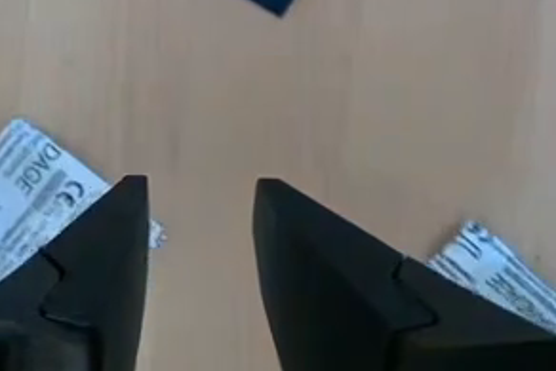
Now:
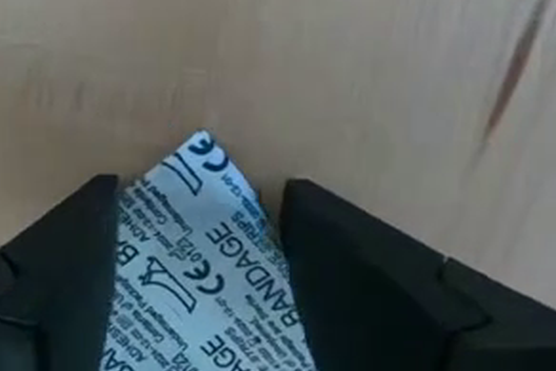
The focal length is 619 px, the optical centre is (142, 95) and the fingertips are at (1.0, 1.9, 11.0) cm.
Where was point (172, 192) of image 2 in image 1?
[461, 259]
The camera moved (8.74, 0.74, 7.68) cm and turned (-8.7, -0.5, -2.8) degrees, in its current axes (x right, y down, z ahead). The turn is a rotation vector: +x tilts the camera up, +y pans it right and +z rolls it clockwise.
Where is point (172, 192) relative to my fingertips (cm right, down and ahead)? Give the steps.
Match in image 1: (461, 259)
Lens distortion: small
Without the rotation = (461, 259) rotated by (8.7, 0.5, 2.8) degrees = (452, 177)
Disparity in x = 452 - 172 = 280 px
Pixels from centre = 452 - 142 = 310 px
Depth = (focal length * move right - pixels from centre * move ahead) / disparity = (619 * 8.74 - 310 * 7.68) / 280 = (5410.06 - 2380.8) / 280 = 3029.26 / 280 = 10.8 cm
Right of the camera = (x - centre x) * depth / focal length = (172 - 142) * 10.8 / 619 = 0.5 cm
Down from the camera = (y - centre y) * depth / focal length = (192 - 95) * 10.8 / 619 = 1.7 cm
From the fingertips = (right, down, depth) - fingertips = (0.5, 1.7, 10.8) - (1.0, 1.9, 11.0) = (-0.5, -0.2, -0.2) cm
Is that point where the fingertips would close? yes
